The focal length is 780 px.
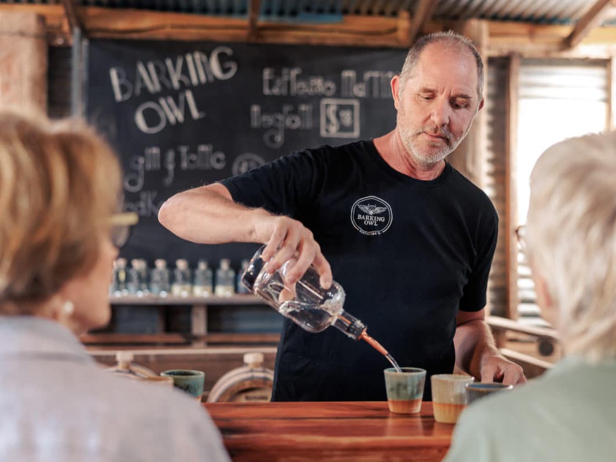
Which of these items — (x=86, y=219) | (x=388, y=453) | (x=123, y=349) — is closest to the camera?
(x=86, y=219)

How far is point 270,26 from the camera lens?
6074mm

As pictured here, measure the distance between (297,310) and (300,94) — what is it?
4.03m

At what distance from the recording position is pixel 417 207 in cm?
224

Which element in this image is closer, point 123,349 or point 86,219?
point 86,219

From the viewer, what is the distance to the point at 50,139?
0.89 meters

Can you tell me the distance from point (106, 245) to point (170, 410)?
229mm

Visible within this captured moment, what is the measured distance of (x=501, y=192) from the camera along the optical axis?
634 centimetres

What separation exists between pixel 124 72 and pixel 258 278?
4.16m

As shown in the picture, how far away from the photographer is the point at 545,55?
6376mm

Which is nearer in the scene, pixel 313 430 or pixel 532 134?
pixel 313 430

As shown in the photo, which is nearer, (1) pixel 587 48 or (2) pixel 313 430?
(2) pixel 313 430

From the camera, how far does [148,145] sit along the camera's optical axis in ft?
19.1

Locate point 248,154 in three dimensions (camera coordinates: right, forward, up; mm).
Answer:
(-451, 5858, 574)

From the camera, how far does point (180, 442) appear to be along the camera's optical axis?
84cm

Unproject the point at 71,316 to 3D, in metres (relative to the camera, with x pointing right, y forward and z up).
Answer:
(-0.29, 0.95, -0.10)

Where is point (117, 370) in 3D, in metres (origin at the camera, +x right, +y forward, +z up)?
(-0.67, 2.75, -0.49)

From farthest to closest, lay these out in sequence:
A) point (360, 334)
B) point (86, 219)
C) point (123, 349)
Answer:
1. point (123, 349)
2. point (360, 334)
3. point (86, 219)

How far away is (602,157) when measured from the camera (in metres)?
0.95

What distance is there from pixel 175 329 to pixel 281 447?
15.1 ft

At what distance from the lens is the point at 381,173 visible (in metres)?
2.26

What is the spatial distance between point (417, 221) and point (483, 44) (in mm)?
4062

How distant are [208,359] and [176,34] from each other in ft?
9.55
